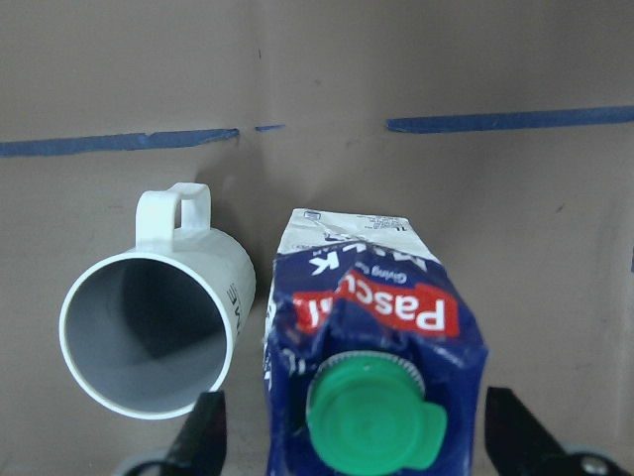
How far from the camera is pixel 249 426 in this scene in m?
0.328

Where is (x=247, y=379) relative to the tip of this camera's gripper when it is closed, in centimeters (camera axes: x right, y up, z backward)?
(-6.4, -4.1, -16.1)

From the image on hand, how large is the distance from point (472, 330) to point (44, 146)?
0.281m

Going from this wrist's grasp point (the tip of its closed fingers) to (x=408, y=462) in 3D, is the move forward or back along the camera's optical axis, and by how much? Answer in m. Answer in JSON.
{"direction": "back", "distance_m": 0.040}

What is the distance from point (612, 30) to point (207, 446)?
0.311 m

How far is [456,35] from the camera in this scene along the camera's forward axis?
273 millimetres

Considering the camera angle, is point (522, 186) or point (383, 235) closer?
point (383, 235)

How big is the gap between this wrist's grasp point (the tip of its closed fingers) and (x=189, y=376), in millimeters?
126

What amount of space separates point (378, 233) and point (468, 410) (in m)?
0.137

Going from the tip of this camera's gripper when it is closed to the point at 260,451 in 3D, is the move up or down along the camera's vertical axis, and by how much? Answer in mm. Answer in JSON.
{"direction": "down", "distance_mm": 98}

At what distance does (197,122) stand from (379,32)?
123 mm

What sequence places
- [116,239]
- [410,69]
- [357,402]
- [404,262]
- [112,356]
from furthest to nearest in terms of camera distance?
[116,239] > [410,69] > [112,356] > [404,262] > [357,402]

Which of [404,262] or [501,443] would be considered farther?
[404,262]

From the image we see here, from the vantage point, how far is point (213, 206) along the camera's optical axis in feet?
0.967

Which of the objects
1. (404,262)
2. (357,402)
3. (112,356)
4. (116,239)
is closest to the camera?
(357,402)

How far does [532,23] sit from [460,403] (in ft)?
0.797

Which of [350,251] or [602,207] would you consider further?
[602,207]

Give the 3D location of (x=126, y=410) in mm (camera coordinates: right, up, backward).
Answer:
(-95, -85, -222)

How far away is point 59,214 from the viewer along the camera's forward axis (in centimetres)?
29.6

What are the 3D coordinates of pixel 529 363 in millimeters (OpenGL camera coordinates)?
(144, -89, -318)

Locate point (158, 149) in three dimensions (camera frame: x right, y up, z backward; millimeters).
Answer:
(-104, 54, -288)

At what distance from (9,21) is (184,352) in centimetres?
22.5

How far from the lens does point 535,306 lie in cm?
30.9

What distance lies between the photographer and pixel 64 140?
28.6 cm

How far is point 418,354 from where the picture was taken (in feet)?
0.406

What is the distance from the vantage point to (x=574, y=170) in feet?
0.952

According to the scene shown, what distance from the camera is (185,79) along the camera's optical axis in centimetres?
27.9
